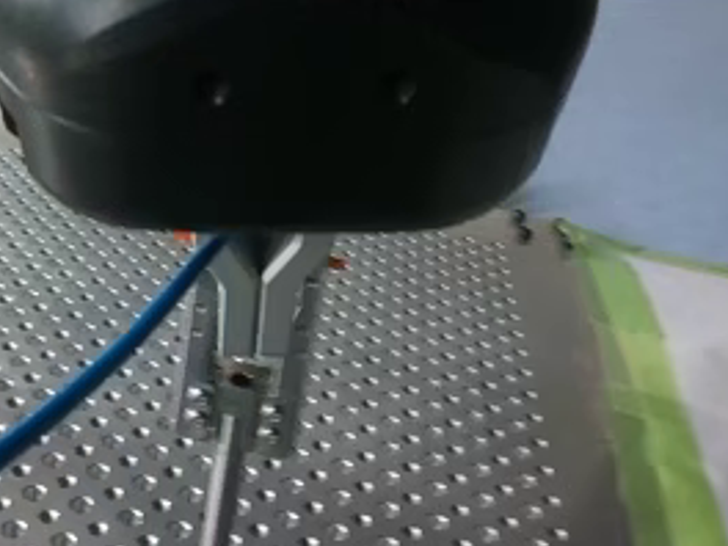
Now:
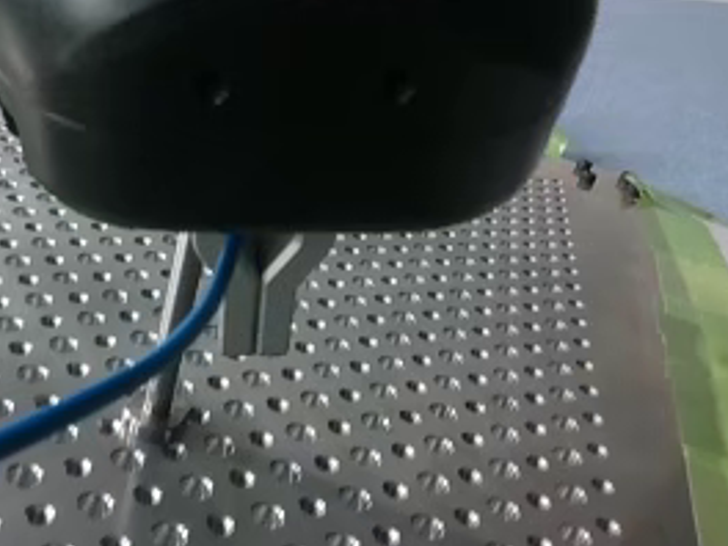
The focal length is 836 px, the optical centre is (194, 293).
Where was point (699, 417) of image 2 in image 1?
[650, 539]
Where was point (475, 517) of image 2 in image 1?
out of view
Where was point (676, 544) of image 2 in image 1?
out of view
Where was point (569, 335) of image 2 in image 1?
[530, 459]
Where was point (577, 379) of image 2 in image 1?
[543, 517]
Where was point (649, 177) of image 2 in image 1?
[579, 209]
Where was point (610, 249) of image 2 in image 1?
[554, 329]
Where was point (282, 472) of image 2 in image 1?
out of view
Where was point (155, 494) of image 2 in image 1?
out of view
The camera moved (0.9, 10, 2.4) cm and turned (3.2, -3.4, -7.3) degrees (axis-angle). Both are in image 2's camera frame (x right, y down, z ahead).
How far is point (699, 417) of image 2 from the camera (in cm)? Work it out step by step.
In image 1: (650, 539)
Lens distortion: small
With the camera's turn undone = (650, 539) rotated by (-3.2, 3.4, 7.3) degrees = (686, 663)
Shift in y = 663 − 417 = 246 px
Pixels from centre = 663 − 293 = 370 px
Depth = (focal length × move down − pixels from centre × move ahead) / shift = (836 × 10 − 370 × 2.4) / 246 = (8360 − 888) / 246 = 7472 / 246 = 30.4 cm
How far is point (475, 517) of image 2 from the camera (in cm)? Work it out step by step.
In image 1: out of view, so can't triangulate
Estimated depth ≈ 23.3 cm
